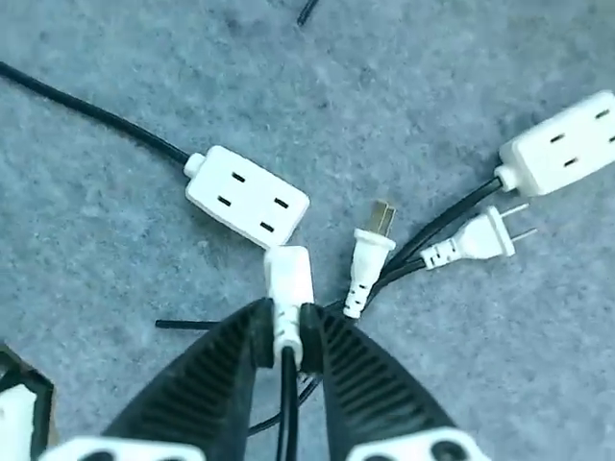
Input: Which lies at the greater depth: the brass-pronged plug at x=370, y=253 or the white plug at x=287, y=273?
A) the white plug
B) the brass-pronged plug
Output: B
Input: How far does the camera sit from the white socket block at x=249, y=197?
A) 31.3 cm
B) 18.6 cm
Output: B
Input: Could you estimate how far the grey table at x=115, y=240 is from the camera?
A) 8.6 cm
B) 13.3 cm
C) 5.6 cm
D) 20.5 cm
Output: D
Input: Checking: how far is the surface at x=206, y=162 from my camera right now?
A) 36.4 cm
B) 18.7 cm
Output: B
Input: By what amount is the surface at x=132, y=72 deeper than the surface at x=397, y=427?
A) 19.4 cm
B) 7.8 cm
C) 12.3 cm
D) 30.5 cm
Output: C
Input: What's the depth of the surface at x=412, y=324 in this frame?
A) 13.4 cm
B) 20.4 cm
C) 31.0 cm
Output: B
